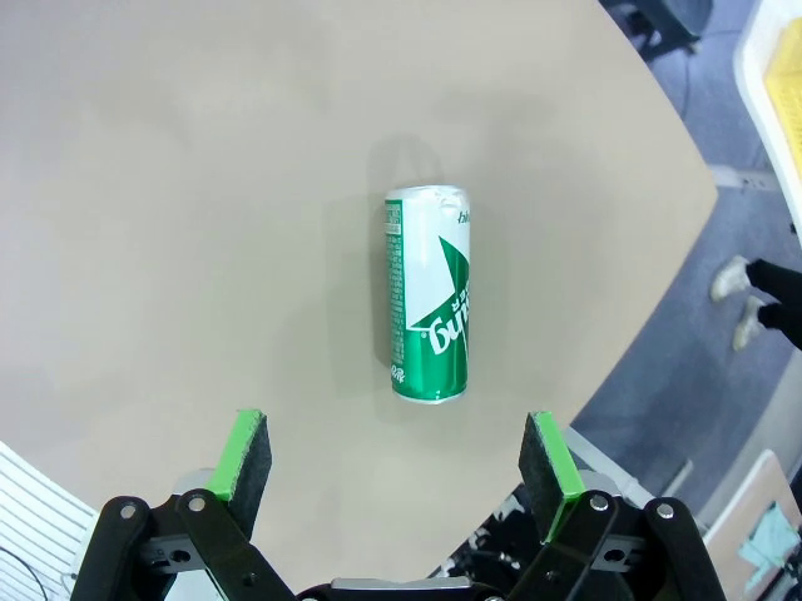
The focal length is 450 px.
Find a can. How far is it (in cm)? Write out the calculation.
Position in the image: (427, 222)
Edges: (427, 185), (427, 402)
Size in the image = 402 - 185 = 217 px
Real size ≈ 13.5 cm
Depth = focal length · real size / size in the image = 450 · 13.5 / 217 = 28.0 cm
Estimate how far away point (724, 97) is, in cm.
146.6
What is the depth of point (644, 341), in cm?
157.9
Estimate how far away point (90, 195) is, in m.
0.237
